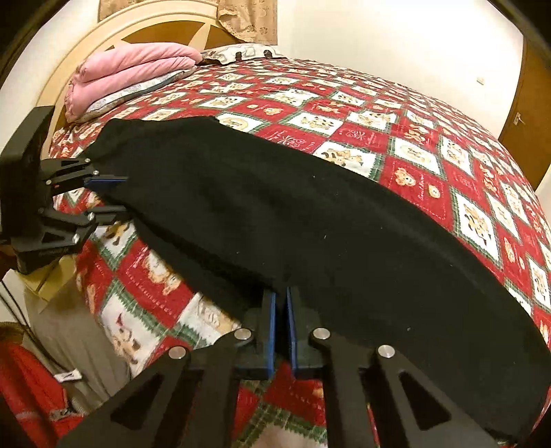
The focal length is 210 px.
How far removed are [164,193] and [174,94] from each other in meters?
0.45

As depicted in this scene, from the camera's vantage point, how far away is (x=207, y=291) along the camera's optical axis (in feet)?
0.45

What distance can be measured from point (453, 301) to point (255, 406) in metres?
0.16

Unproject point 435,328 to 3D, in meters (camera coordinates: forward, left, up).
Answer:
(0.106, -0.109, -0.064)

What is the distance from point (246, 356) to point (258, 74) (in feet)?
2.56

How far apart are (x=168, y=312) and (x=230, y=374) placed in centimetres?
10.1

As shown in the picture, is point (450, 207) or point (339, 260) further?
point (450, 207)

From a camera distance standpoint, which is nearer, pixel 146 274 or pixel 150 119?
pixel 146 274

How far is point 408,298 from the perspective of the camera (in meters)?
0.12

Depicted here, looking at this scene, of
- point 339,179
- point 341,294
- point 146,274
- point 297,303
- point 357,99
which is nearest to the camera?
point 297,303

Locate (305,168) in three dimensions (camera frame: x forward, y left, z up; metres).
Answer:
(0.185, -0.026, 0.062)

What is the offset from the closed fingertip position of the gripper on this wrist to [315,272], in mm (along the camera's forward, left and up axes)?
(3, -23, 14)

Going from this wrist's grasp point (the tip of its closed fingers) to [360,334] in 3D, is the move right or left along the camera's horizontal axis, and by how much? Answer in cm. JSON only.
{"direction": "right", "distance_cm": 4.9}

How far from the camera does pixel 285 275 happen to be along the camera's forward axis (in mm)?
132

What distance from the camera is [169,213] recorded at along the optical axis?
165mm

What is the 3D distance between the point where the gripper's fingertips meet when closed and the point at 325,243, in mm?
47

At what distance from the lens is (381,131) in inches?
11.89

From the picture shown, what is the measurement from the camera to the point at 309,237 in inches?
5.77

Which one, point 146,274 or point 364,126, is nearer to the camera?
point 146,274

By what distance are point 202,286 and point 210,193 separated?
0.264 feet

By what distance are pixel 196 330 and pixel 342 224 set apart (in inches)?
4.99

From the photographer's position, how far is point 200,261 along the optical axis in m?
0.15

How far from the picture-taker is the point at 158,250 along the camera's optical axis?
6.18 inches

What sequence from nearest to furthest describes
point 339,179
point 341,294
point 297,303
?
point 297,303
point 341,294
point 339,179

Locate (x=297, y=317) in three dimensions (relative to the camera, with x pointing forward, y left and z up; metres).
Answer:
(0.088, -0.009, -0.035)

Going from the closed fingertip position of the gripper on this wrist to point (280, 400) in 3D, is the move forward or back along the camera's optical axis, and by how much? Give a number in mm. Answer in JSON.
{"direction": "back", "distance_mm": 29}

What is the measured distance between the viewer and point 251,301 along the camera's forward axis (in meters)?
0.13
